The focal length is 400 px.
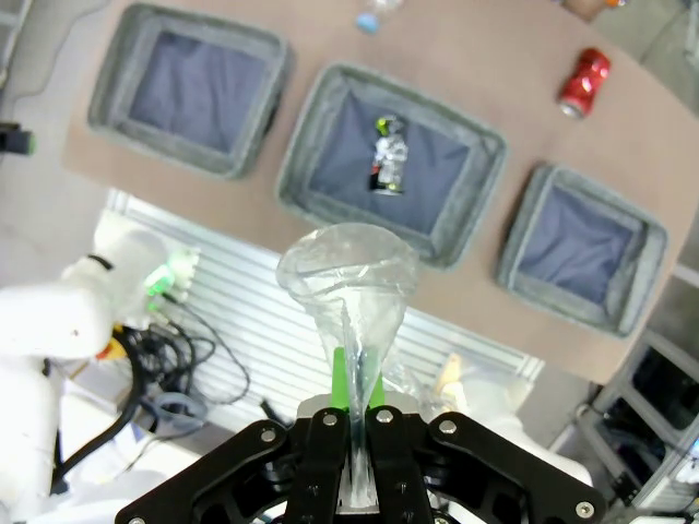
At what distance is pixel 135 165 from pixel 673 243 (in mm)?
1030

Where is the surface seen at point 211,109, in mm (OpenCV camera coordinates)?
(-215, -255, 570)

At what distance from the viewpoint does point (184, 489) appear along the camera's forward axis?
8.0 centimetres

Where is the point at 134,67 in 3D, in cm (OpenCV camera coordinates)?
(-35.4, -34.0, 53.7)

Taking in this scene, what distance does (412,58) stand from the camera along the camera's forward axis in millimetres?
549

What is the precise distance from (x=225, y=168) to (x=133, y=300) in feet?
1.068

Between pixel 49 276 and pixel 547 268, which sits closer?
pixel 547 268

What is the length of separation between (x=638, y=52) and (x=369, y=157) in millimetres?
1647

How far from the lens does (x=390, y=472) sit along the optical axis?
8.6 cm

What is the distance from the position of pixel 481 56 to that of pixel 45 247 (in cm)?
199.4

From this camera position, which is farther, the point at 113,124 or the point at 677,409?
the point at 677,409

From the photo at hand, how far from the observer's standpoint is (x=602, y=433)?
1.630 m

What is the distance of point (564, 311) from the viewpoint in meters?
0.628

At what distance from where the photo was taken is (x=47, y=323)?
42.9 centimetres

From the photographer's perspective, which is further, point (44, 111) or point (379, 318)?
point (44, 111)

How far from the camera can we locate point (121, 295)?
63.0 centimetres

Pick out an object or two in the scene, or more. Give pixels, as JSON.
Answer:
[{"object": "crushed clear bottle", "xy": [346, 277]}]

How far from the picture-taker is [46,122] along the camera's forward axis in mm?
1389
